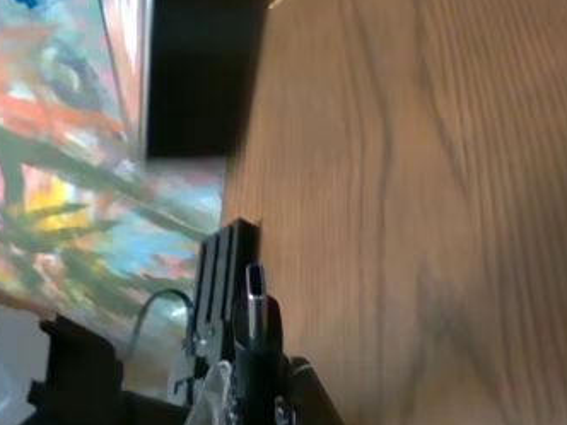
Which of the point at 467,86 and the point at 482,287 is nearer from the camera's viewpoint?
the point at 482,287

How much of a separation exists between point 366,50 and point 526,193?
240 mm

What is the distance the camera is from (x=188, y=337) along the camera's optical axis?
45.5 centimetres

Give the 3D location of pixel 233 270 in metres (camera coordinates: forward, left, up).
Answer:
(0.472, 0.044, -0.049)

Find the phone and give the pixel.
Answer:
(207,38)

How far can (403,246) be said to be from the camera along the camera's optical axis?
37.2 centimetres

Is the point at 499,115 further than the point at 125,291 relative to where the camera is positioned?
No

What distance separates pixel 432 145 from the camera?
1.287ft

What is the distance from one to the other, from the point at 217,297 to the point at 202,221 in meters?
0.698

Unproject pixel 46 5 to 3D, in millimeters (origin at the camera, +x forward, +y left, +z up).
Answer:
(744, 331, 289)

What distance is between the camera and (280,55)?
63.5cm

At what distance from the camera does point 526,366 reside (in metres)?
0.279

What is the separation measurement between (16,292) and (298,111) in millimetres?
1218

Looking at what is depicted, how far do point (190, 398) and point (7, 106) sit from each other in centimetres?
70.6

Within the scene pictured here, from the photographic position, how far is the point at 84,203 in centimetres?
112.4

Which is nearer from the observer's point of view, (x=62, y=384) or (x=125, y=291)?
(x=62, y=384)

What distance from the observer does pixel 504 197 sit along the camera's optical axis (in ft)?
1.087

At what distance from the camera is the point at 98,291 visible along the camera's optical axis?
143.0cm
